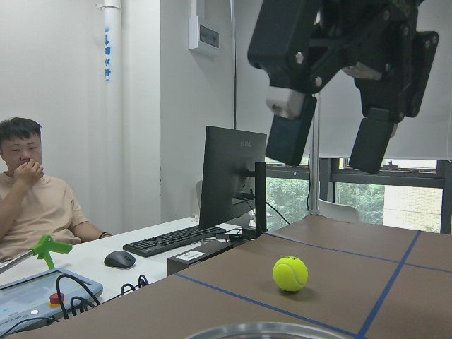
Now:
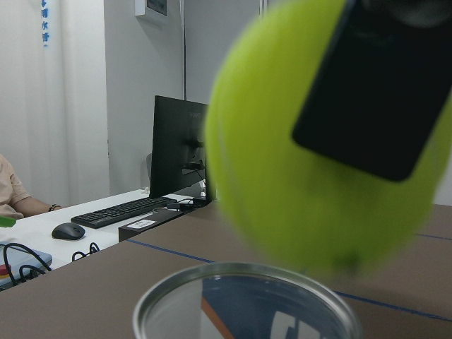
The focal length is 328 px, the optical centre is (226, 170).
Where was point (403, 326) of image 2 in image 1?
out of view
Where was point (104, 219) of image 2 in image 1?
[154, 248]
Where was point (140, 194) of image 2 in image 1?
[189, 222]
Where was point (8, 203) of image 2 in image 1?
[67, 227]
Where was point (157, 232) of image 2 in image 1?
[205, 266]
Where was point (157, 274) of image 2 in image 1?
[205, 315]
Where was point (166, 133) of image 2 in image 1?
[216, 163]
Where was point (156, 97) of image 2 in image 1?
[207, 127]
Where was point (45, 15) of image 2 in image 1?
[108, 53]
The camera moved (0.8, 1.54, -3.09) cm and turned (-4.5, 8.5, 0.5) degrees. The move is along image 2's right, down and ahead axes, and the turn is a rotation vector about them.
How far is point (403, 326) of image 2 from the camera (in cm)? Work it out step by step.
In image 1: out of view, so can't triangulate
Depth by eye: about 45.3 cm
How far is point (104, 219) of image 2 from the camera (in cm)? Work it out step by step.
In image 1: (154, 248)
Lens distortion: small
Without the rotation = (154, 248) rotated by (4.5, -8.5, -0.5) degrees = (103, 225)
Parallax in y = 225 - 219 = 6 px, too small to triangulate
Depth by eye: about 118.4 cm
